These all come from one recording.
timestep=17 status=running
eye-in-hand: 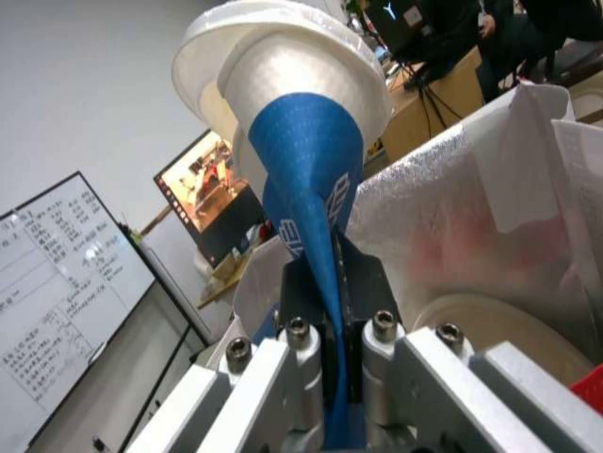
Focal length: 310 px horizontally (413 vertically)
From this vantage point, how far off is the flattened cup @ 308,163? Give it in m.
0.12 m from the camera.
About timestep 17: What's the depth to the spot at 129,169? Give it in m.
Depth: 2.77 m.
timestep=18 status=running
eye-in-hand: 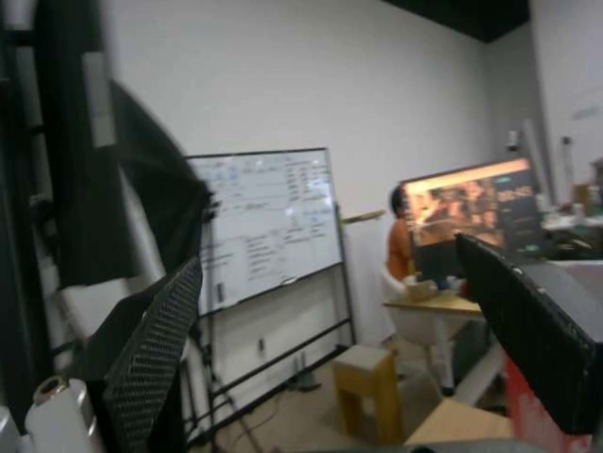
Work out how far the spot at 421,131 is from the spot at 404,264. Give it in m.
Approximately 2.34 m.
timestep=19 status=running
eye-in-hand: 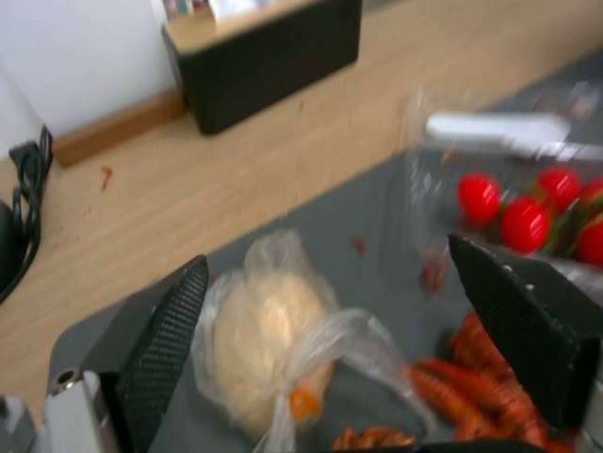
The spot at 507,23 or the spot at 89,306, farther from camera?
The spot at 507,23, it's more distant.
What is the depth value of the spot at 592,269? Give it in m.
About 0.19 m.
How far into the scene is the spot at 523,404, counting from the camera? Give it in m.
About 0.16 m.
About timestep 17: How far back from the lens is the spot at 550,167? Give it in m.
Around 0.25 m.
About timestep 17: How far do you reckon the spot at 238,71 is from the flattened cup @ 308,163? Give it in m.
They're about 0.04 m apart.
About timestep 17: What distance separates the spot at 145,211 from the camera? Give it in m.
Depth: 2.78 m.
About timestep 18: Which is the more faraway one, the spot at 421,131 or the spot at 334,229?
My answer is the spot at 421,131.
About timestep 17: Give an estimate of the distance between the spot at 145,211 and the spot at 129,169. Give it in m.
Estimated: 0.32 m.
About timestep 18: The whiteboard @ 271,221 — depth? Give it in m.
Close to 2.50 m.
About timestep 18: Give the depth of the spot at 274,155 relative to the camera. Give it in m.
I'd estimate 2.57 m.
